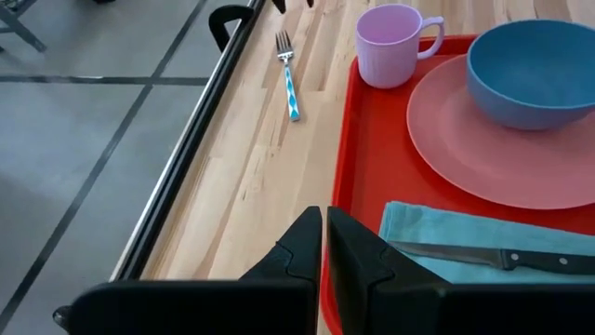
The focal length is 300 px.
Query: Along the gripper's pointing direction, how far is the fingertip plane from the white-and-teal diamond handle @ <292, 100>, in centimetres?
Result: 39.5cm
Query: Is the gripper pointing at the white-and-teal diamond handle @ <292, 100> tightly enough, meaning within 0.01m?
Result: No
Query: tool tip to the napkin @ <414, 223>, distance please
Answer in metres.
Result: 0.266m
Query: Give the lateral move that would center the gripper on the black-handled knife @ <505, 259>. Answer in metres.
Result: Right: 0.197m
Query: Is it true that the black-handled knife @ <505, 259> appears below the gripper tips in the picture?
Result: Yes
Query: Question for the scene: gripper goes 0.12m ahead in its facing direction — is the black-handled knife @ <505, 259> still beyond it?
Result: Yes
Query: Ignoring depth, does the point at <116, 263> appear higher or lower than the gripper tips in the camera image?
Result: Lower
